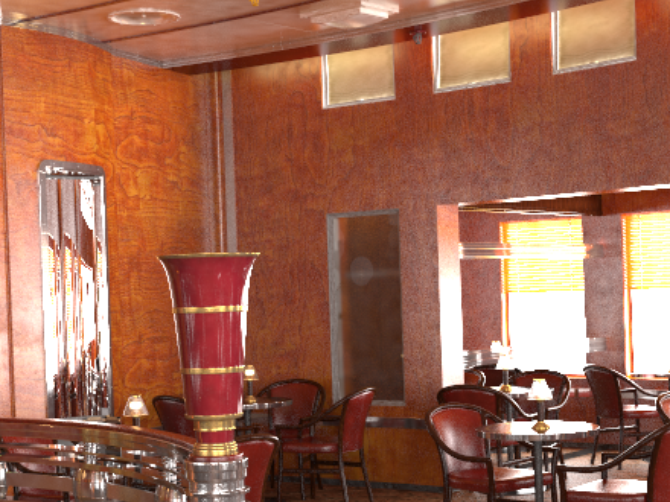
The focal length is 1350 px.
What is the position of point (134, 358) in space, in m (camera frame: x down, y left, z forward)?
(0.76, 1.41, 9.48)

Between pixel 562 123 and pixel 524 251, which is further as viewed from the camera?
pixel 524 251

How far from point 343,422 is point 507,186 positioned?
195 cm

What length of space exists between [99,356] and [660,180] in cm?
381

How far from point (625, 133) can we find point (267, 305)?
3.26 m

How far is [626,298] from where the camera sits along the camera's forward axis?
11.7m

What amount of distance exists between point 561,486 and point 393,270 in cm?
353

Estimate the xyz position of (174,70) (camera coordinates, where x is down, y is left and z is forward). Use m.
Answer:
(-1.35, 1.20, 10.15)

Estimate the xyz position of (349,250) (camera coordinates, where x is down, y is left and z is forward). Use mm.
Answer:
(-4, -108, 10124)

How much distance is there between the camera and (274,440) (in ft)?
20.9

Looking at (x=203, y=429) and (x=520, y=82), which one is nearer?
(x=203, y=429)

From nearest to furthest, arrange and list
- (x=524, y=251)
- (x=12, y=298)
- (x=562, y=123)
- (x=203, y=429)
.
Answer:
1. (x=203, y=429)
2. (x=12, y=298)
3. (x=562, y=123)
4. (x=524, y=251)

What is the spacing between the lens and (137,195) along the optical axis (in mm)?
9624

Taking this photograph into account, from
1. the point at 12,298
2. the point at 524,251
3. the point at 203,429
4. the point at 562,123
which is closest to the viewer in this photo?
the point at 203,429

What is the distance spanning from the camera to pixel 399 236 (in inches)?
386

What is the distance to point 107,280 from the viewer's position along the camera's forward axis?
9034 mm

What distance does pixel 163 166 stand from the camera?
32.7 ft

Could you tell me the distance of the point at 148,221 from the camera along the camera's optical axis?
9733mm

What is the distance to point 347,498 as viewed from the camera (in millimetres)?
8904

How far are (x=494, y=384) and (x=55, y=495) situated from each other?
4.31 m

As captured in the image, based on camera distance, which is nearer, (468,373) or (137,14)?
(137,14)

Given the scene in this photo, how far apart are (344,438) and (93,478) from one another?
2831 mm

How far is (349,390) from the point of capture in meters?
10.1
